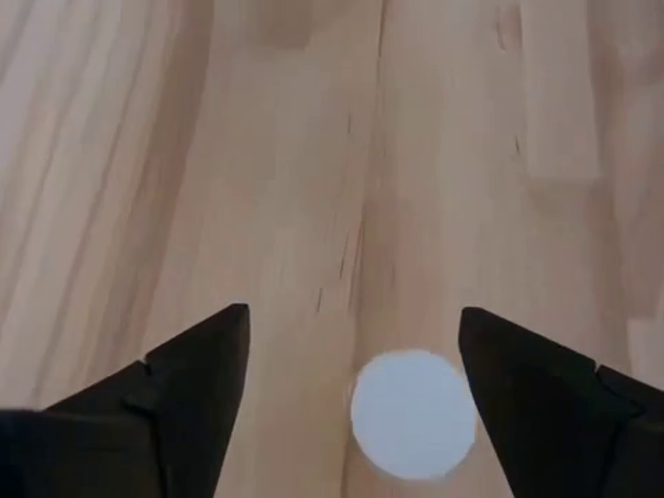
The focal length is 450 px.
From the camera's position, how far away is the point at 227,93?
0.945 ft

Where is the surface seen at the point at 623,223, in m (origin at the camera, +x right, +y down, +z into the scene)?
(0.161, -0.014, 0.249)

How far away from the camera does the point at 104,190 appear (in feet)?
0.88

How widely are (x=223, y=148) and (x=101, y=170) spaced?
0.252 ft

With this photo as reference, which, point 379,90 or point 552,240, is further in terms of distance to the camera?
point 379,90

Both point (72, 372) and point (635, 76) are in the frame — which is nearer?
point (72, 372)

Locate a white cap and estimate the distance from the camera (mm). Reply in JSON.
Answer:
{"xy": [414, 412], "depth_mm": 160}

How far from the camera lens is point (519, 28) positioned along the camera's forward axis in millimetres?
296

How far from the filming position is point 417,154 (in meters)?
0.27

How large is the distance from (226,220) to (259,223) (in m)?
0.02

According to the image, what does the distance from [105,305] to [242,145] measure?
12.2 cm

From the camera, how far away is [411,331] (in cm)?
23.4

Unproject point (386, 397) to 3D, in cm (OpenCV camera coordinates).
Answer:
(2.0, 5.4, 16.2)

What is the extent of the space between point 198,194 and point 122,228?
4.9 cm

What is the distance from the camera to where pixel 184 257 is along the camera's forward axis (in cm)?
25.3

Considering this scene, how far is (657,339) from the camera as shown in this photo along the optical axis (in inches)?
8.99

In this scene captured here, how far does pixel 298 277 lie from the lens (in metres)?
0.25

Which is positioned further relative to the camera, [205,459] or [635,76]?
[635,76]
